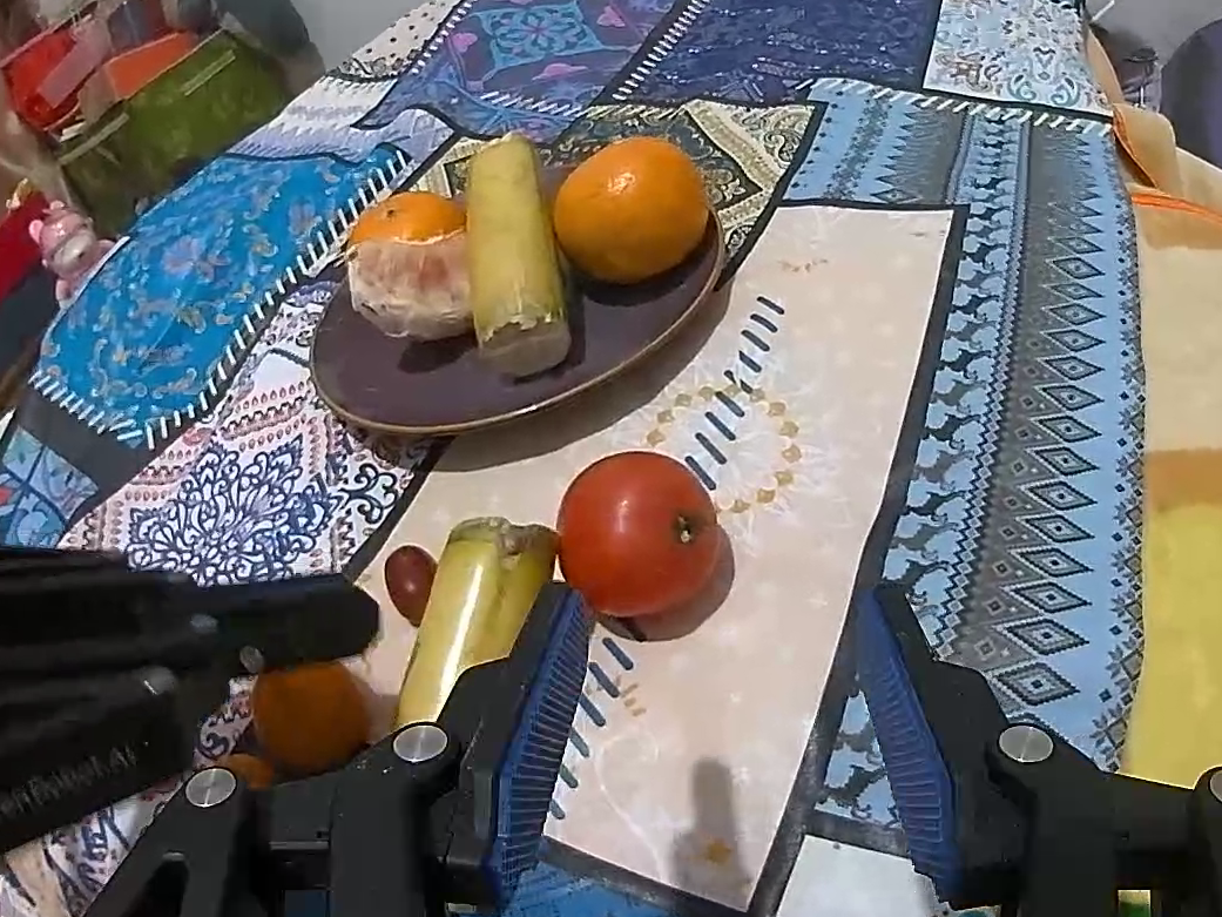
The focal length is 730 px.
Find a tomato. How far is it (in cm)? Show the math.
Location: (635, 524)
Edges: (621, 453), (653, 613)
Span in the image = √((653 − 621)² + (613 − 453)²) = 163 px
True span ≈ 4.6 cm
Depth = focal length × true span / span in the image = 730 × 4.6 / 163 = 20.6 cm
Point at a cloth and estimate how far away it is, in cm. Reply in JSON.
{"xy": [936, 365], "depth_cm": 25.9}
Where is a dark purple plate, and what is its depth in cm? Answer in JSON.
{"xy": [382, 381], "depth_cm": 28.7}
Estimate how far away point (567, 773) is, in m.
0.184
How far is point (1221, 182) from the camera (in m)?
0.377
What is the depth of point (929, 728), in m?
0.082
